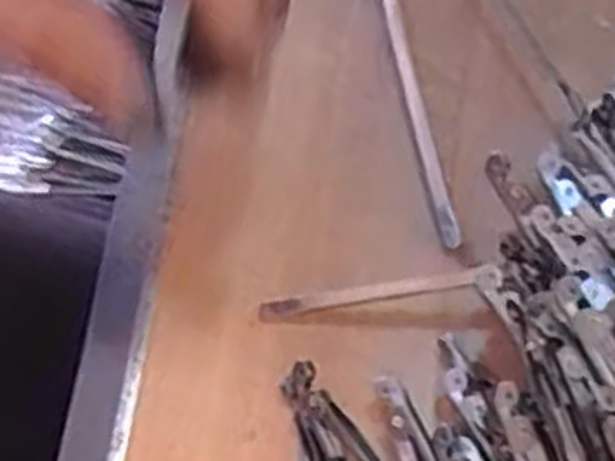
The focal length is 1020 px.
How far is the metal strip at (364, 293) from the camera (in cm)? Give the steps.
Endpoints: (258, 308), (498, 277)
Real size ≈ 6.7 cm
Size in the image = √((498 − 258)² + (308 − 277)²) = 242 px
Depth = focal length × real size ÷ size in the image = 1020 × 6.7 ÷ 242 = 28.2 cm
